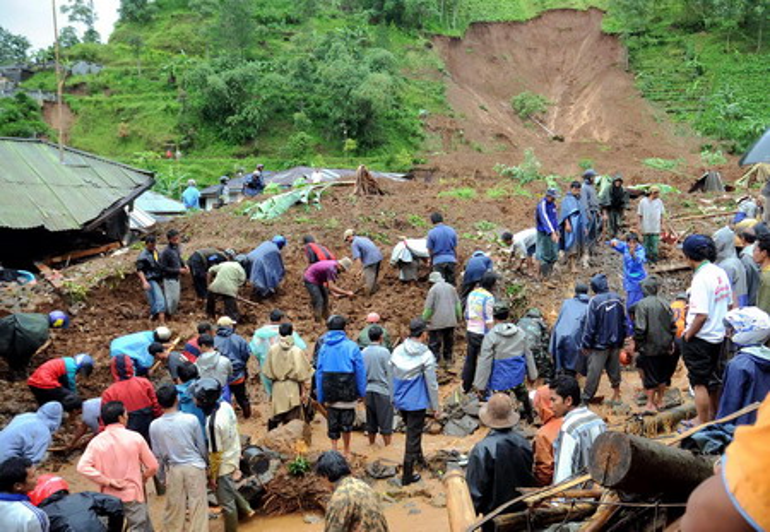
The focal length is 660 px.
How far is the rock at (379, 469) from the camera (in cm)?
713.9
